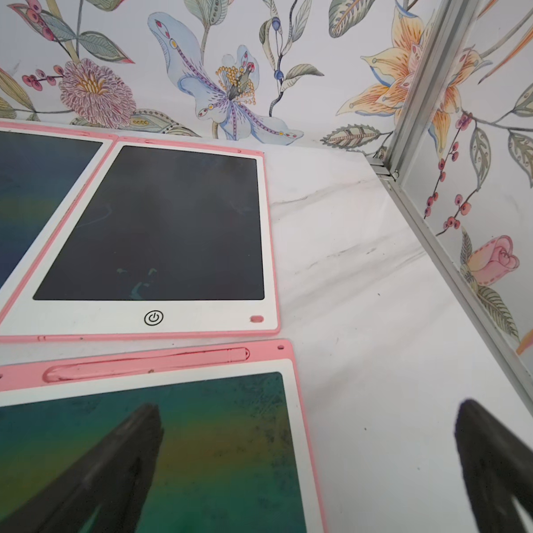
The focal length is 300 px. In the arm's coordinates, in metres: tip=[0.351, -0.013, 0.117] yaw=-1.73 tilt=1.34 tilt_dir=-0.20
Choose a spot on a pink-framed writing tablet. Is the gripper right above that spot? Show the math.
Pink-framed writing tablet: at (228, 458)
Where the gripper would land: (274, 510)
Error right in the picture ≈ -0.029 m
Error up in the picture ≈ 0.021 m
Picture right, in the arm's axes = (cos(yaw), sin(yaw)) = (cos(-1.73), sin(-1.73)) = (-0.159, -0.987)
Picture up, in the arm's axes = (-sin(yaw), cos(yaw)) = (0.987, -0.159)
Move = error right × picture right + error up × picture up = -0.029 × (-0.159, -0.987) + 0.021 × (0.987, -0.159) = (0.025, 0.025) m
Goal = tip + move = (0.351, -0.013) + (0.025, 0.025) = (0.376, 0.012) m
Distance to move = √(0.025² + 0.025²) = 0.035 m
Lined up (within 0.02 m)? 0.035 ≥ 0.02, so no
